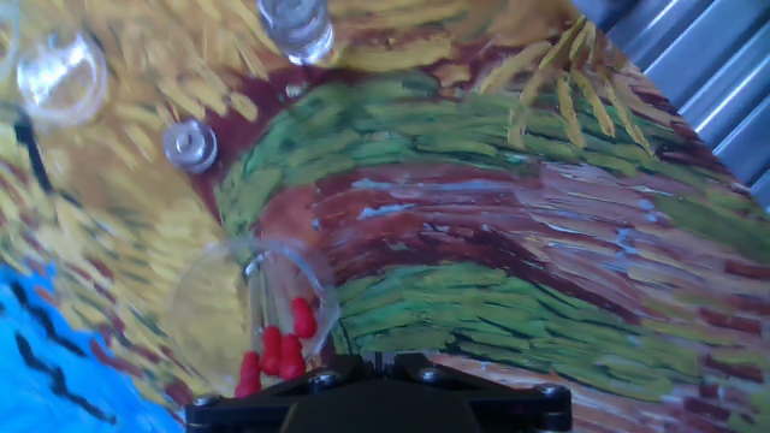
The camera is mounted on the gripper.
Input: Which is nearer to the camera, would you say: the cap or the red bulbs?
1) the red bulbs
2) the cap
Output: 1
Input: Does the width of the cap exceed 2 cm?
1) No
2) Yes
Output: 2
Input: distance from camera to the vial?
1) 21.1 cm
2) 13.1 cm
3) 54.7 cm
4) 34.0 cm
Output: 4
